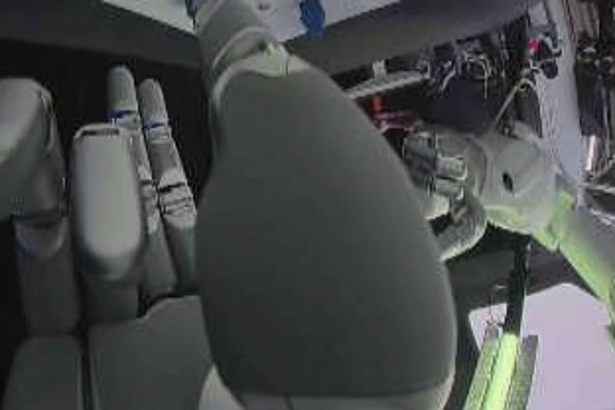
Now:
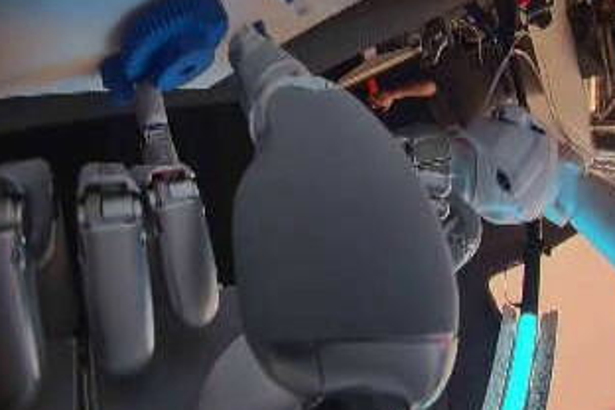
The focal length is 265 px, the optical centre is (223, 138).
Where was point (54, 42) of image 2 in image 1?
out of view
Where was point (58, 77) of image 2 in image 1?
out of view
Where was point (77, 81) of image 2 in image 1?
[158, 5]
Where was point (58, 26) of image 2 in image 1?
out of view
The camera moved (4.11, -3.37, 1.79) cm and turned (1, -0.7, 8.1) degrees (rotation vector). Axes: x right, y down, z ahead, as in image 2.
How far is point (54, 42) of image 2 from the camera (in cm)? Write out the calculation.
Match in image 1: out of view, so can't triangulate
Depth by eye ≈ 10.6 cm
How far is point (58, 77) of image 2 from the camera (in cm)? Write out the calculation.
Match in image 1: out of view, so can't triangulate
Depth by eye ≈ 13.6 cm
